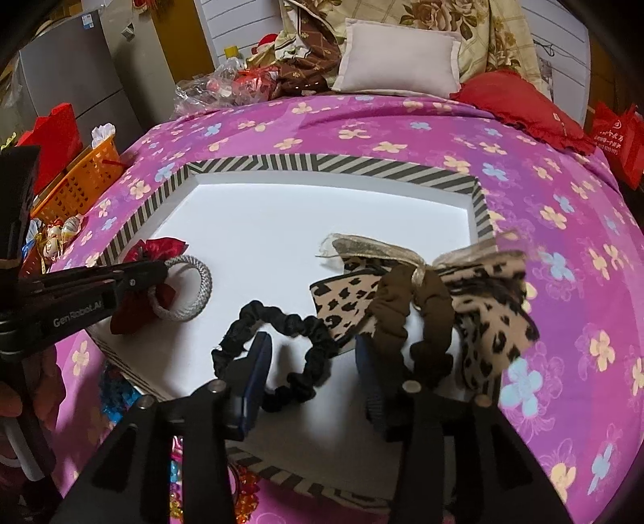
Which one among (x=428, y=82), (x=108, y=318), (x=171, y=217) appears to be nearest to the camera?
(x=108, y=318)

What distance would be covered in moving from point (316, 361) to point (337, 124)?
363 millimetres

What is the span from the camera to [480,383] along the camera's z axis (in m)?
0.09

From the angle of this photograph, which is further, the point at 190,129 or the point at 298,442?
the point at 190,129

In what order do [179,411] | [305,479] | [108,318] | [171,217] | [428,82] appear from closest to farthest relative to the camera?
[179,411] < [305,479] < [108,318] < [171,217] < [428,82]

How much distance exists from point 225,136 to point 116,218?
26.3cm

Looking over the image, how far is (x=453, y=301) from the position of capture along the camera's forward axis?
0.362 ft

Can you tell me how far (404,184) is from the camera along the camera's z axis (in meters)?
0.19

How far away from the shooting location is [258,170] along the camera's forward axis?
0.24m

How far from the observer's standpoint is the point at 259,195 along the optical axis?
24.2cm

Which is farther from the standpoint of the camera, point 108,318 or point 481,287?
point 108,318

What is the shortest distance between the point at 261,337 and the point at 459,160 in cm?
29.9

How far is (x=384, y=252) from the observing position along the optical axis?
13.6 centimetres

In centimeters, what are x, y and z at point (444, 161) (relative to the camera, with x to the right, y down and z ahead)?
(15.9, -13.7, 24.0)

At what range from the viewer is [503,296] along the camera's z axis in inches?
3.59

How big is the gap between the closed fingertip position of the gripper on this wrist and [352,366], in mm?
26

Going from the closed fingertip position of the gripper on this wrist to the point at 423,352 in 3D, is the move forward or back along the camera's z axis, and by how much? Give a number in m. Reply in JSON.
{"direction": "back", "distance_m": 0.023}

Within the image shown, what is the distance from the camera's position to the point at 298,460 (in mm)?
103

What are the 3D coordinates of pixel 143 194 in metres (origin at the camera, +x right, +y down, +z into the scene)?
(-0.287, -0.141, 0.336)

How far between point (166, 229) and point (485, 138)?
0.48 meters

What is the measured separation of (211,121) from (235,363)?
693 mm

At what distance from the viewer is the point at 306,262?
17.9 cm

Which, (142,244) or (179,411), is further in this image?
(142,244)

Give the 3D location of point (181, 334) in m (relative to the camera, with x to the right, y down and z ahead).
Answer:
(-0.094, 0.043, 0.160)

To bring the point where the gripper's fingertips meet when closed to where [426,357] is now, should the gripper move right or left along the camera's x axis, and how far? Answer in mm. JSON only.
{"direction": "right", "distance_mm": 55}

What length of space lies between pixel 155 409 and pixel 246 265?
137 mm

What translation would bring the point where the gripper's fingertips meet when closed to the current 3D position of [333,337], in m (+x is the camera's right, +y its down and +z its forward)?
(0.011, -0.003, 0.002)
